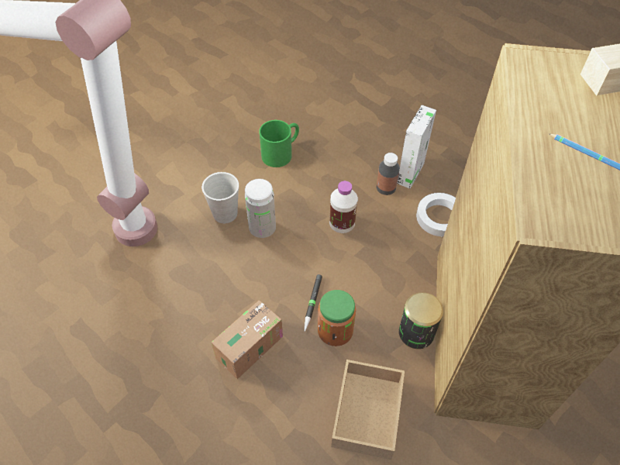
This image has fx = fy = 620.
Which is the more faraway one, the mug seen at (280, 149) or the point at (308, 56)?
I'd go with the point at (308, 56).

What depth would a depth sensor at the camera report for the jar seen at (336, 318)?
Roughly 1.17 m from the viewpoint.

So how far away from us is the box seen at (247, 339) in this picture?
It's roughly 1.19 m from the lens.

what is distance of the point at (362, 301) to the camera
About 1.32 m.

